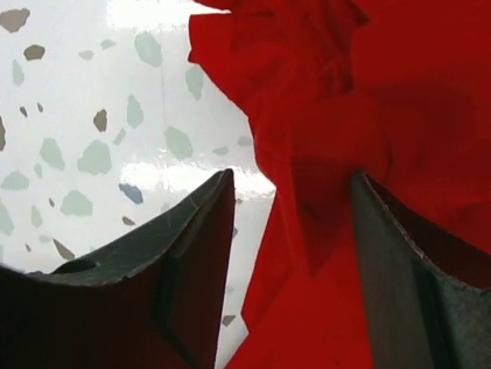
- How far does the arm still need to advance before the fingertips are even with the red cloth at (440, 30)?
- About 18 millimetres
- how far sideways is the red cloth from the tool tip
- Right by 41 millimetres
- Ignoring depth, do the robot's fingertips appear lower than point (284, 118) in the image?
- Yes
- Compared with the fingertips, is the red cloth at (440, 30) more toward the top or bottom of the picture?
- Top
